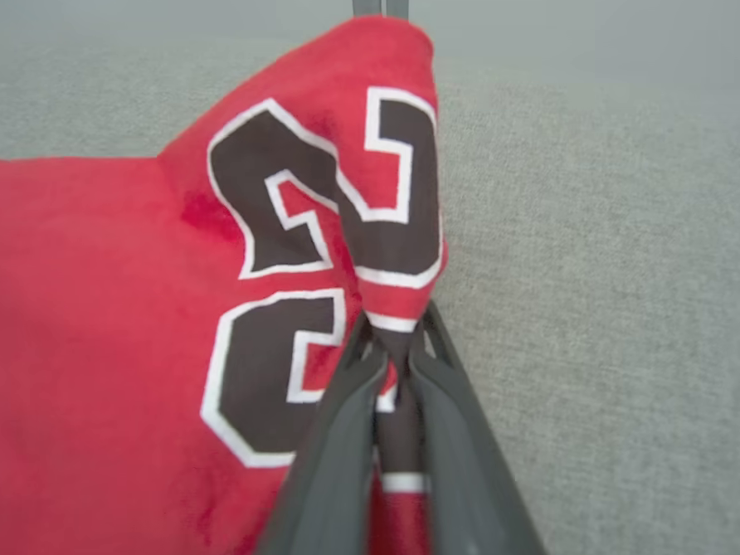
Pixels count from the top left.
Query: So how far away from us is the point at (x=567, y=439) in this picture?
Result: Roughly 119 mm
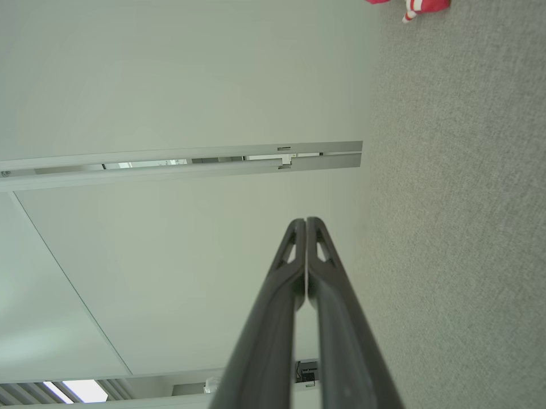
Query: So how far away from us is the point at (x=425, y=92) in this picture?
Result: Roughly 222 mm
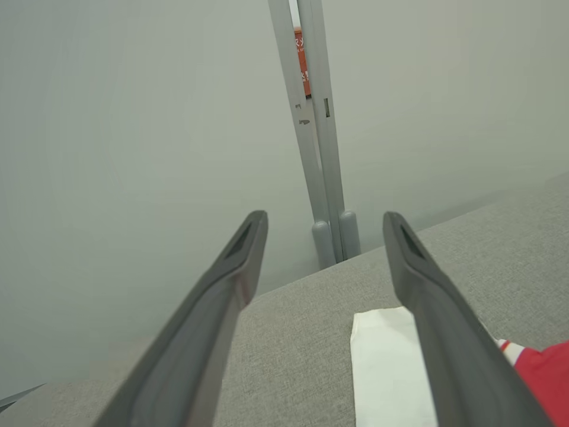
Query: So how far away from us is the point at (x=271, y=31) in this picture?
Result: Roughly 443 mm
